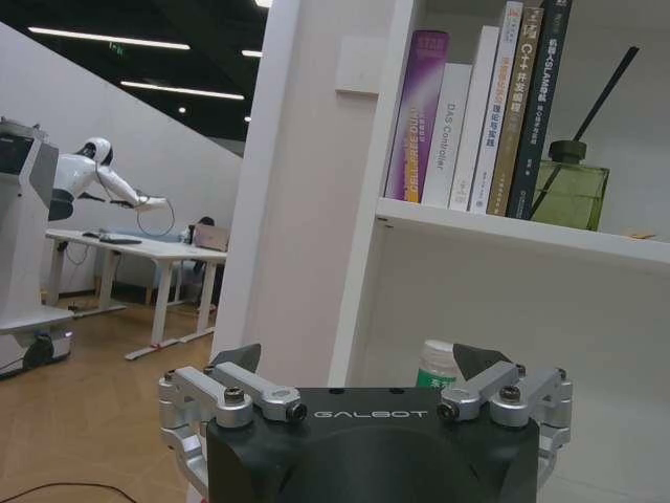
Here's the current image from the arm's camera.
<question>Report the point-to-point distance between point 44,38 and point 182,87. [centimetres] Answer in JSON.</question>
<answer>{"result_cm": 224}</answer>
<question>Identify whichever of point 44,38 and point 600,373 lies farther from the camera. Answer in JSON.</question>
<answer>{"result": "point 44,38"}</answer>
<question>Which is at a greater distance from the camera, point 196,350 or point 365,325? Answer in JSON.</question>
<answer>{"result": "point 196,350"}</answer>
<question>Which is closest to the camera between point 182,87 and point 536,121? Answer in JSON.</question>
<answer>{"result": "point 536,121"}</answer>
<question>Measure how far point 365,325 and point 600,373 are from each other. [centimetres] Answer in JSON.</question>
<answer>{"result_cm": 36}</answer>
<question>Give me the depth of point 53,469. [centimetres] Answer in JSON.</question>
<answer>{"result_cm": 154}</answer>
